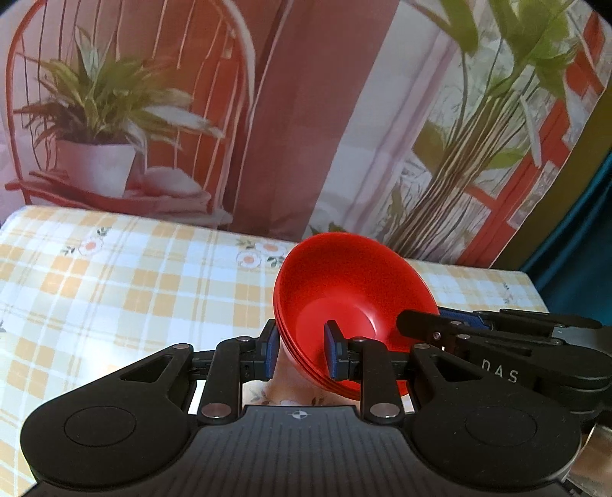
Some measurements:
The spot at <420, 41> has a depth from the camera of 21.1cm.
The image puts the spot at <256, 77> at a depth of 24.7cm.
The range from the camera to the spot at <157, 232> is 28.0cm.
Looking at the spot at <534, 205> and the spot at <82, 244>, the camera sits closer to the spot at <82, 244>.
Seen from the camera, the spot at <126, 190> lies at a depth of 32.3cm.
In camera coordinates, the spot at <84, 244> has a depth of 23.5cm.
